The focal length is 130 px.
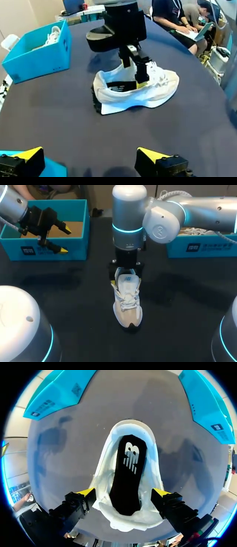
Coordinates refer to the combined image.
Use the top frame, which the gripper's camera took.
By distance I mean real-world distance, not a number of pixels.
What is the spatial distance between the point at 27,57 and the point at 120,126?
1.483ft

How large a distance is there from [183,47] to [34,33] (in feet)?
3.008

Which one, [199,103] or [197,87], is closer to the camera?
[199,103]

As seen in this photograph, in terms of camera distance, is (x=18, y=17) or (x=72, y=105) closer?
(x=72, y=105)

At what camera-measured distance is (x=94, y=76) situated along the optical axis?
0.494 m

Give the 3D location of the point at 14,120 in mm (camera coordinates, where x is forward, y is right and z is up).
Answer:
(354, -381, -114)

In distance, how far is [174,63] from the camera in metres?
0.543

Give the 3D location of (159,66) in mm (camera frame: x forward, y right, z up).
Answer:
(529, 177, 96)

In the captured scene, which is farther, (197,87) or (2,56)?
(2,56)

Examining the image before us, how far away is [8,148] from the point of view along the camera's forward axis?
27.7 centimetres

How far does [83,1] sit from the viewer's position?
5.075 feet

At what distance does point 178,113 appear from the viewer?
37.3 centimetres

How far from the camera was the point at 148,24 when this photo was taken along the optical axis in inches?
34.78

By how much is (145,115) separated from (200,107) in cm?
20.6

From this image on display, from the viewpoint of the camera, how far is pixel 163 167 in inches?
2.60

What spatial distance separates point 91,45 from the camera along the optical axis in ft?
0.752

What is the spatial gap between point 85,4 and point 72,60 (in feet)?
4.915
